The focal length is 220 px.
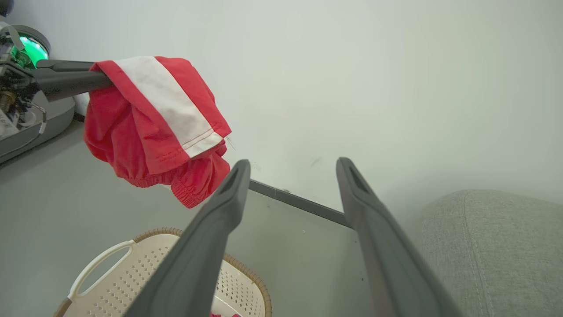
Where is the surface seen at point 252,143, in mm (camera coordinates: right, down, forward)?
(-81, -35, 593)

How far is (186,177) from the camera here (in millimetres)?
269

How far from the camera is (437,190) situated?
436 millimetres

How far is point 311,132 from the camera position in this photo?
0.491m

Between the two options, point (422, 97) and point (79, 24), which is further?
point (79, 24)

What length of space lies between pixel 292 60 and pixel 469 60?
277 mm

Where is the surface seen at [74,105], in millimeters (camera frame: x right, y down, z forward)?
(-859, -207, 866)

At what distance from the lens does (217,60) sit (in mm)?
494

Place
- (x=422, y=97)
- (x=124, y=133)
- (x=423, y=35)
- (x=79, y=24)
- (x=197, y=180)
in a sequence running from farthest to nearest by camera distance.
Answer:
(x=79, y=24), (x=422, y=97), (x=423, y=35), (x=197, y=180), (x=124, y=133)

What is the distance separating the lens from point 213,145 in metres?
0.245

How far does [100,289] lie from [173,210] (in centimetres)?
30.5

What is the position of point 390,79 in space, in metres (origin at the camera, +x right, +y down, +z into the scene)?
(0.180, -0.128, 0.361)

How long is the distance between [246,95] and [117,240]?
1.682 ft

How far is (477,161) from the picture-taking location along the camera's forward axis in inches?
14.56

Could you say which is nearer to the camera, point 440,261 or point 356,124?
point 440,261

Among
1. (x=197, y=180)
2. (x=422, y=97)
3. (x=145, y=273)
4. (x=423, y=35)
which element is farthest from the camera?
(x=145, y=273)

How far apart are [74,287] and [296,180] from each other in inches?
18.76

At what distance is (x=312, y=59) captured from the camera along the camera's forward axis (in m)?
0.401

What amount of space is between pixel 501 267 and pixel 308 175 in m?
0.401

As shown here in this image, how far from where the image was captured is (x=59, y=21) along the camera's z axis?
0.668 m

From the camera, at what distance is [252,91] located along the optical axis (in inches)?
19.65

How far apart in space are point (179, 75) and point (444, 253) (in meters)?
0.357

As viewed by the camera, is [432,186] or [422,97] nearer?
[422,97]
